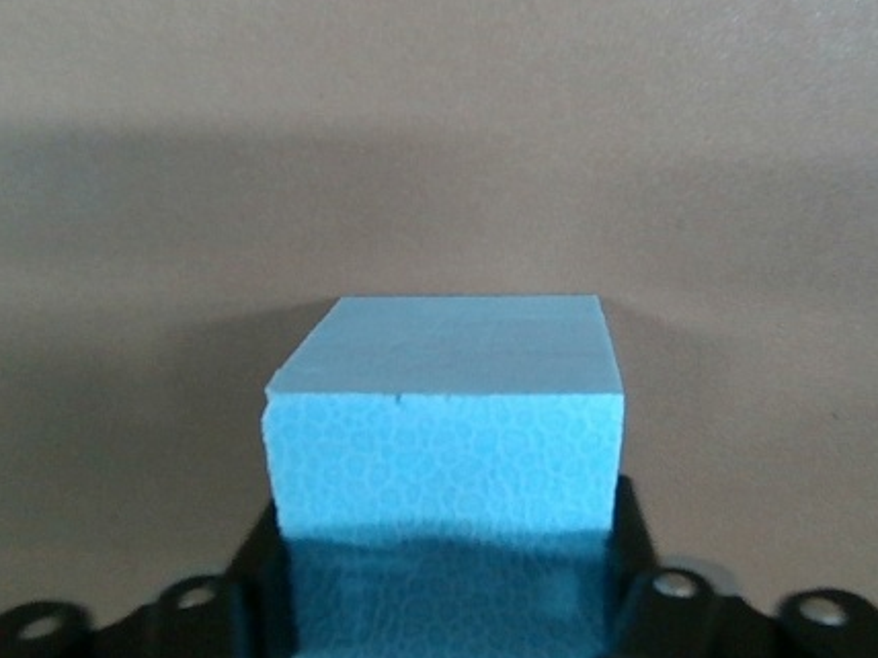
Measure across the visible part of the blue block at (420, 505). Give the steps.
True size: about 5.5 cm
Edges: (277, 505), (612, 505)
Size in pixels = 612 - 277 = 335 px
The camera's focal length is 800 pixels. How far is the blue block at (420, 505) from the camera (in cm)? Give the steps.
Distance = focal length * true size / size in pixels = 800 * 5.5 / 335 = 13.1 cm
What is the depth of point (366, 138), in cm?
17.2
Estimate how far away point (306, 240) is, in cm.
17.6
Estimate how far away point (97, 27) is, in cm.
16.8
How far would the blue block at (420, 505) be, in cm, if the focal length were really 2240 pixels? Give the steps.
Distance = focal length * true size / size in pixels = 2240 * 5.5 / 335 = 36.8 cm
